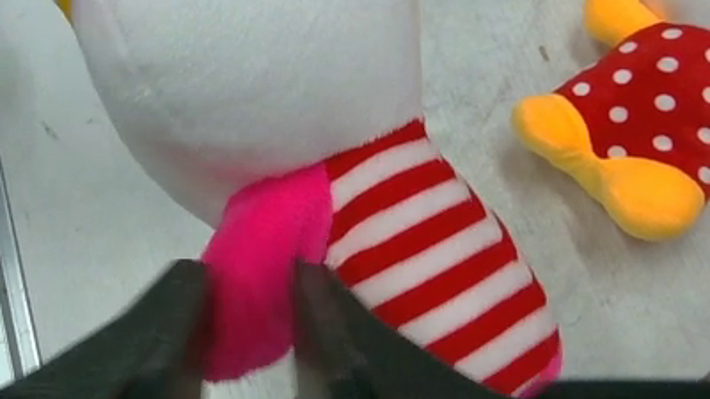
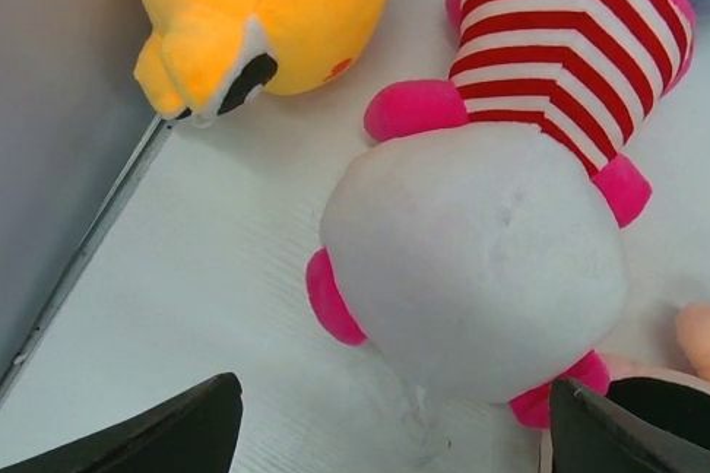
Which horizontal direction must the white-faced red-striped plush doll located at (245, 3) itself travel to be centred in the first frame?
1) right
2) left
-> 1)
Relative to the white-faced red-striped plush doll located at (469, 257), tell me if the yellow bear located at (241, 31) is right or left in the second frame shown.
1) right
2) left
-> 2)
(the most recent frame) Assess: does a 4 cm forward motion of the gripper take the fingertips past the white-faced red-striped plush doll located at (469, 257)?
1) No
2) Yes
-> 1)
